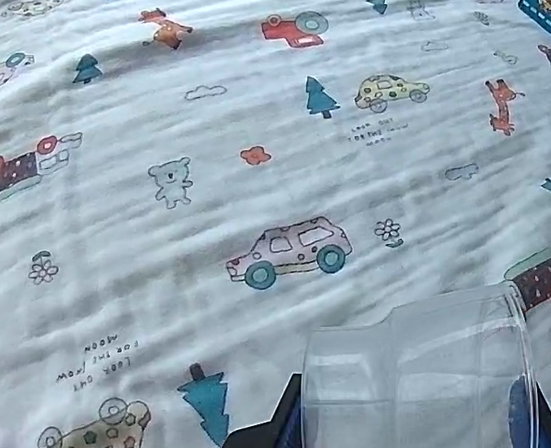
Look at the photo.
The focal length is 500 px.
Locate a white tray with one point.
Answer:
not found
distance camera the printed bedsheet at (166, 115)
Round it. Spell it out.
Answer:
twenty-five centimetres
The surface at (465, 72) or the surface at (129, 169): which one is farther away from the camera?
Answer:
the surface at (465, 72)
